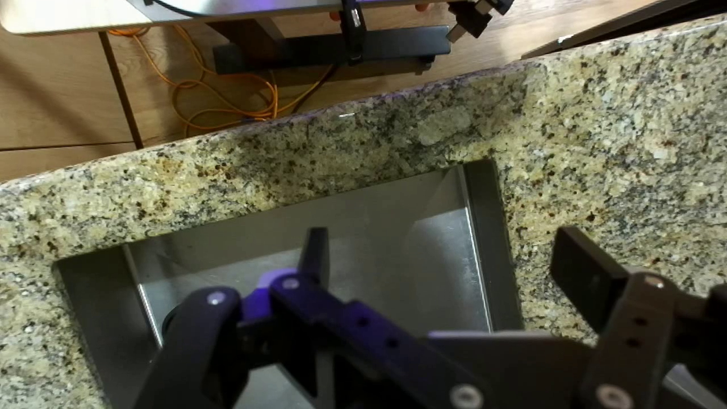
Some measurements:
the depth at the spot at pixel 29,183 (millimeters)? Approximately 483 mm.
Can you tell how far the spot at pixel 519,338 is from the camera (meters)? Approximately 0.099 m.
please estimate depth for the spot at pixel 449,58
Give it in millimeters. Approximately 1647 mm.
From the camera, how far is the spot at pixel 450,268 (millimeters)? Approximately 689 mm.
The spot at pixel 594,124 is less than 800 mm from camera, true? Yes.
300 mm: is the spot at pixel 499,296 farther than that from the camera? Yes.
